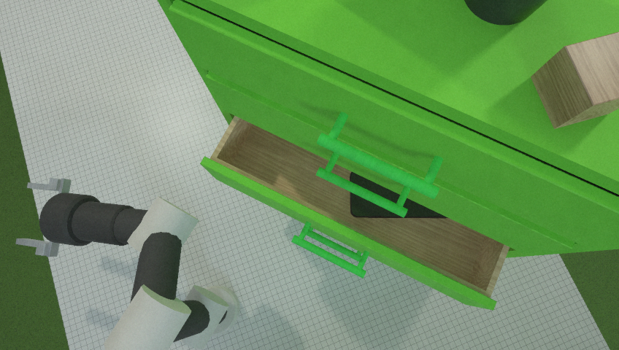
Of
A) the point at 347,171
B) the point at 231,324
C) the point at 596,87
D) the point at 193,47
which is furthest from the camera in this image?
the point at 231,324

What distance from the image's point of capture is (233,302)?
2.641ft

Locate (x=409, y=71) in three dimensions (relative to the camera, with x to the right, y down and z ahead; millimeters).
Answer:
(74, -76, 296)

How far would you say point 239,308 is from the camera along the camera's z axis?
2.695ft

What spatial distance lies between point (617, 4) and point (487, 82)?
0.123 meters

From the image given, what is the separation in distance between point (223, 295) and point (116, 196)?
1.090 ft

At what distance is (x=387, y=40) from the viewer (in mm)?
302

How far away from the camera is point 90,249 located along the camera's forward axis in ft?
2.844

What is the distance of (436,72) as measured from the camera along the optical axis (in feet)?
0.970

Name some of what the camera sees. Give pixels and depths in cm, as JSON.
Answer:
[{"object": "cube", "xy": [580, 81], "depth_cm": 24.8}]

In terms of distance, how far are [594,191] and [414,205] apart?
12.96 inches

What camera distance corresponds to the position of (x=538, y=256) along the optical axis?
854mm

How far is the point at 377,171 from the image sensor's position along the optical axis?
1.136ft

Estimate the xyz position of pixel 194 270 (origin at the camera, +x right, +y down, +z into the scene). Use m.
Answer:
(-0.243, 0.203, 0.854)

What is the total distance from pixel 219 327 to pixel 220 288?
0.245 feet

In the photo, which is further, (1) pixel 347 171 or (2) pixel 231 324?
(2) pixel 231 324

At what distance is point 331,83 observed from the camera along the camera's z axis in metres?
0.316

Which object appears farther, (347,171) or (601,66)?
(347,171)
